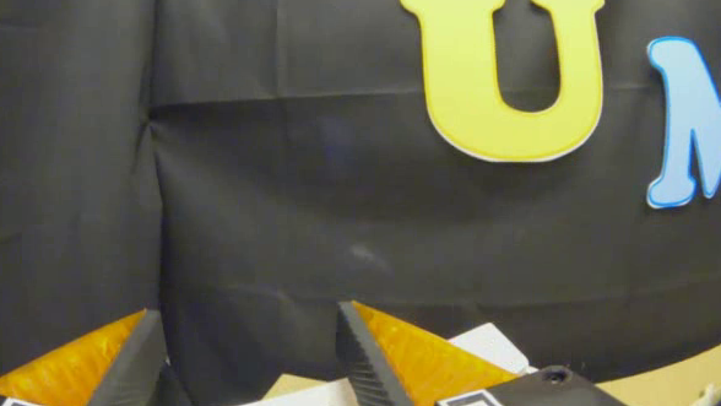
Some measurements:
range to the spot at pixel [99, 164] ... 24.9 in
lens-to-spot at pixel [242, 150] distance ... 28.5 in
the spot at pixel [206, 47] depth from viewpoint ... 27.7 in
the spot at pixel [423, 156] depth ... 25.6 in
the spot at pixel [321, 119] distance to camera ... 26.7 in
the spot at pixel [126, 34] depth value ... 25.4 in
